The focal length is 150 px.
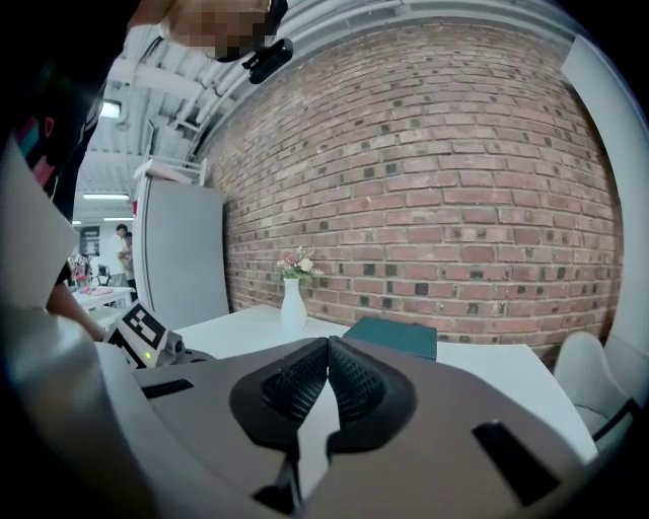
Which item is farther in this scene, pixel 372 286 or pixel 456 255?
pixel 372 286

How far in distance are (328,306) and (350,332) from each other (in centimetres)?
24.0

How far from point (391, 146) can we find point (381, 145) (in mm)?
40

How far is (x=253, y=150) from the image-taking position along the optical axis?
2.886 feet

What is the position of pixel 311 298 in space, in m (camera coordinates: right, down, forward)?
(-0.063, 0.184, 0.702)

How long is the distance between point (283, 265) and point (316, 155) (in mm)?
526

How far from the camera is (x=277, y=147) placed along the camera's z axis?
75.7cm

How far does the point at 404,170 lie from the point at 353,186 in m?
0.196

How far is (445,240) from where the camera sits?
41.5cm

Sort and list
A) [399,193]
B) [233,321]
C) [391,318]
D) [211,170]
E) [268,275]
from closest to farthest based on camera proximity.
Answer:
[399,193], [391,318], [233,321], [268,275], [211,170]

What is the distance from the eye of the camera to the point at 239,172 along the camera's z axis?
3.180ft

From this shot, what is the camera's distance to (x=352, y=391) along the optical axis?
74 mm

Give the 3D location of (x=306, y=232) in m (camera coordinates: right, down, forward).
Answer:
(-0.084, -0.122, 0.687)

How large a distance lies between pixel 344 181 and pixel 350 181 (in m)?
0.027

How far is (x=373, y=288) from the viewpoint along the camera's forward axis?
1.806ft

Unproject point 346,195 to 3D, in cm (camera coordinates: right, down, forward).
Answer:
(8.4, -25.5, 57.6)

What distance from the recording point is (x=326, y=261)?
64.6 cm

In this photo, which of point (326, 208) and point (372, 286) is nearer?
point (372, 286)

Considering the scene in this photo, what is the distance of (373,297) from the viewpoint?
0.553 meters

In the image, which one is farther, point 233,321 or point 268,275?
point 268,275

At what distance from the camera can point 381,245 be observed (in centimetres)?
52.6

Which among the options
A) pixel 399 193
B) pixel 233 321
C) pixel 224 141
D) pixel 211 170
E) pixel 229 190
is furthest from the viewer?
pixel 211 170

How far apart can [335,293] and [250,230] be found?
0.671 meters
